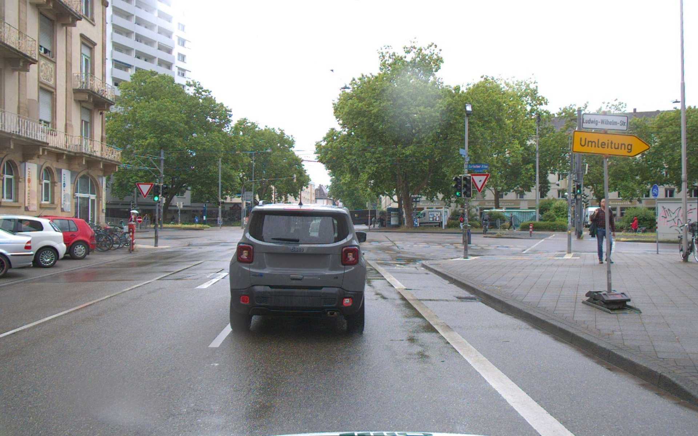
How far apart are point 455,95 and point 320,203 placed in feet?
191

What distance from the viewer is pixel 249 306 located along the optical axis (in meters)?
6.88

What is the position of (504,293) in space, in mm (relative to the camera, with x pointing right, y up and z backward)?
(2898, -1459, -11361)

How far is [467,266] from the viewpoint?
17.4 m

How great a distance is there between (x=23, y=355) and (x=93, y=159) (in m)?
30.0

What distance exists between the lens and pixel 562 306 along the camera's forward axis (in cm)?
959

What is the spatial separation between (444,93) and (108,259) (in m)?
48.1

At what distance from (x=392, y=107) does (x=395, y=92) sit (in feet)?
6.23

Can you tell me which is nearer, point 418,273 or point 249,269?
point 249,269

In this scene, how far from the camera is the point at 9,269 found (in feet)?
50.1

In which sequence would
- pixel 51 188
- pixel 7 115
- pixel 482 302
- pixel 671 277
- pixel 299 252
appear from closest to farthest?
1. pixel 299 252
2. pixel 482 302
3. pixel 671 277
4. pixel 7 115
5. pixel 51 188

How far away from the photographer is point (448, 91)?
6292cm

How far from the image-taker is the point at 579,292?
36.6 feet

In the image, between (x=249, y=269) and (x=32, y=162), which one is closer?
(x=249, y=269)

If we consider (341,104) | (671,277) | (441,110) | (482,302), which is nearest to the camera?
(482,302)

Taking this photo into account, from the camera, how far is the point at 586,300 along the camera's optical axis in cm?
977

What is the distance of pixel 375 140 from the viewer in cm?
6548

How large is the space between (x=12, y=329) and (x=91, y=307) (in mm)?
2055

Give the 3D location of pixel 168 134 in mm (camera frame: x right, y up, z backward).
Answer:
(-25227, 10332, -79690)

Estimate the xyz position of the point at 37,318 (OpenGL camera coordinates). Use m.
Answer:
(-4.89, -1.54, -9.06)

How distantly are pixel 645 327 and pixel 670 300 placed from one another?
2400 mm

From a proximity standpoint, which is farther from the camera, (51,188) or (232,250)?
(51,188)

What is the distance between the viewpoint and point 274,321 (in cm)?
747
